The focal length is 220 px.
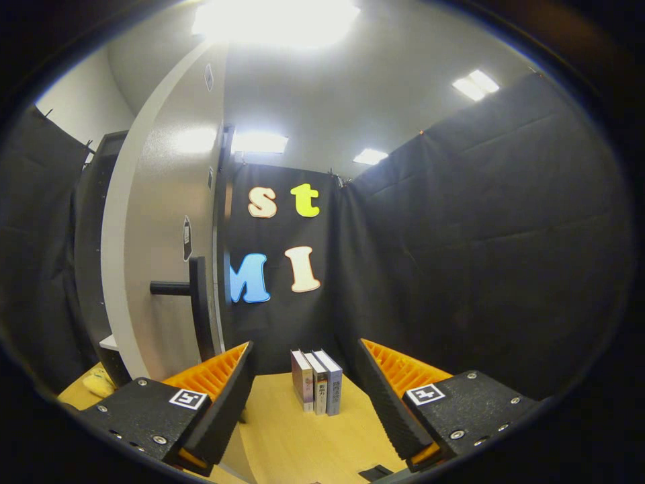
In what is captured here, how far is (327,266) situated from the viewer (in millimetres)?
1213

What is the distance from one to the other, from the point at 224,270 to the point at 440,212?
2.447 ft

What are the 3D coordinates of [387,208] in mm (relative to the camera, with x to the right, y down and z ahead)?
(321, -185, 1018)

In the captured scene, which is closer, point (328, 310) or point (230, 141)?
point (230, 141)

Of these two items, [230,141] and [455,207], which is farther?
[455,207]

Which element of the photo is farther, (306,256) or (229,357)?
(306,256)

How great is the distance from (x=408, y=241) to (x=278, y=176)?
0.949 meters

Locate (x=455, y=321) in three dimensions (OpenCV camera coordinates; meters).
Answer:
(0.467, 0.304, 0.596)

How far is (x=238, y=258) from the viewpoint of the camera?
3.493 feet

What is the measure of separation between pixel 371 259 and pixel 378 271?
87 millimetres

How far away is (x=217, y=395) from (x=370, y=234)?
3.641ft

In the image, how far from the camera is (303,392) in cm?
46.1

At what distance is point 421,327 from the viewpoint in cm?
71.8

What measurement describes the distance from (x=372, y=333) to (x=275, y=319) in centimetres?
49.2

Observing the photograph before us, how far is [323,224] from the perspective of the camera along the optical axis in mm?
1330

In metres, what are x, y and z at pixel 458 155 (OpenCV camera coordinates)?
(0.523, -0.369, 0.635)

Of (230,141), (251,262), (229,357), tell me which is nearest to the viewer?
(229,357)

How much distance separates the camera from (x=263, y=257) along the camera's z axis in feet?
3.668

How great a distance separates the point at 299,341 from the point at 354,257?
59.2 cm

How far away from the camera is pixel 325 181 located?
4.874ft

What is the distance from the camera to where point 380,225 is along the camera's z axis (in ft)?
3.454

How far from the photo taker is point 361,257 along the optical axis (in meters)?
1.137

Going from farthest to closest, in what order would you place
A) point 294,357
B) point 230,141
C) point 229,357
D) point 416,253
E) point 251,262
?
point 251,262, point 416,253, point 294,357, point 230,141, point 229,357
